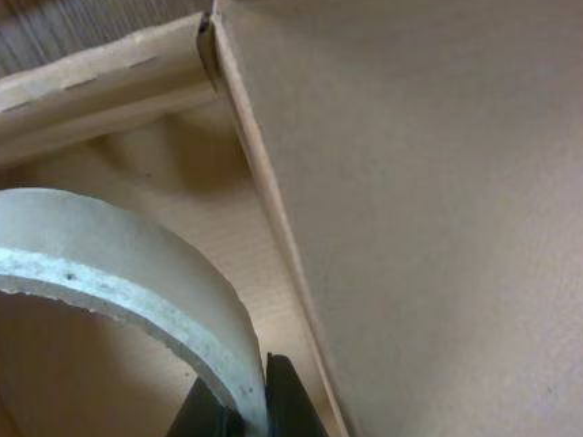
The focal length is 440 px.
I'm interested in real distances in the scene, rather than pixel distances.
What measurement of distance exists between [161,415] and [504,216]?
0.157 m

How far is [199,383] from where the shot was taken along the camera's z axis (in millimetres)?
75

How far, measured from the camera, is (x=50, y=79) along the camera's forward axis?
0.067 meters

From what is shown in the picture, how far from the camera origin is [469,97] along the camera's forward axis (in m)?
0.096

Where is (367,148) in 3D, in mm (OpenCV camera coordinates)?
(14, -13, 82)

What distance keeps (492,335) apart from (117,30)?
0.154 meters

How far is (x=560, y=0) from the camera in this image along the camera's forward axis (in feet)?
0.364

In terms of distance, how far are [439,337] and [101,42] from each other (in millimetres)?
147

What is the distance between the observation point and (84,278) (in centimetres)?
6.5

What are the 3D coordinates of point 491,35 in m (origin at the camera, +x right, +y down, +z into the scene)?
(0.042, -0.039, 0.098)

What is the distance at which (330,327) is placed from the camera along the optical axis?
0.081 meters

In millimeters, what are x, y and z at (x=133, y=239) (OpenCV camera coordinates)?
(-30, 4, 80)

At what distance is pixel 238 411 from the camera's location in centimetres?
7.6

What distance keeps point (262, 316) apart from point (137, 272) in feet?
0.379

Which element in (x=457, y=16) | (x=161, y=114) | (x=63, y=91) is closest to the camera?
(x=63, y=91)

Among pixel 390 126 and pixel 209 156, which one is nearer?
pixel 390 126

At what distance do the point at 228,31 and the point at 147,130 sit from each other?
0.104 metres

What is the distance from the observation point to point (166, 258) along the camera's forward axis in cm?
8.2

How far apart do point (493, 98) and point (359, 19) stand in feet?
0.135

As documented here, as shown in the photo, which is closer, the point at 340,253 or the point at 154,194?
the point at 340,253

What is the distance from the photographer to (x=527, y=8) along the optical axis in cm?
10.4

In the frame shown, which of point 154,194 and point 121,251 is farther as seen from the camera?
point 154,194

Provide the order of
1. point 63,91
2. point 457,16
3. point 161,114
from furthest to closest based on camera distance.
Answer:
point 161,114 → point 457,16 → point 63,91
